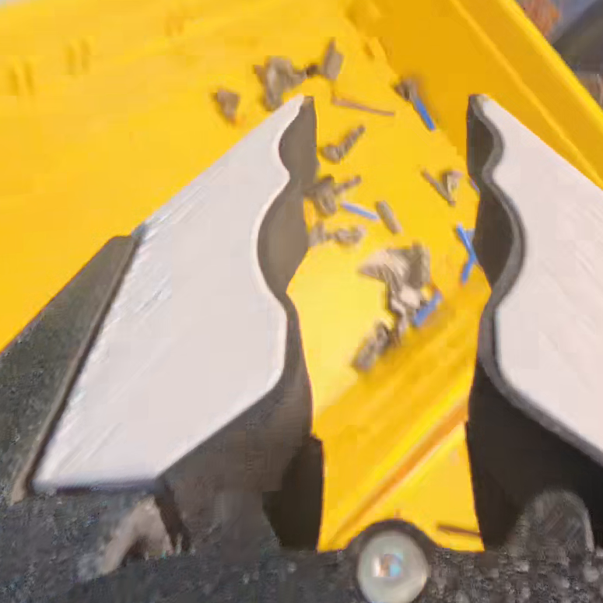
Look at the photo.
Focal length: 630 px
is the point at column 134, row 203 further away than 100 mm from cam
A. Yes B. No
A
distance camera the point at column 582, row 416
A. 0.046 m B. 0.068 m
B
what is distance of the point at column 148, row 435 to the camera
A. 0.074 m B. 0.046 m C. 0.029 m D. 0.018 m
A
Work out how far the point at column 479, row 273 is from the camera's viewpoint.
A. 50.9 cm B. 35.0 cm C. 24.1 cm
B
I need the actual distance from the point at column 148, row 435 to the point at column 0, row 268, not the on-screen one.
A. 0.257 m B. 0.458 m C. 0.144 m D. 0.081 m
A
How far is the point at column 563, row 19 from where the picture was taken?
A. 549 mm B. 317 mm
B
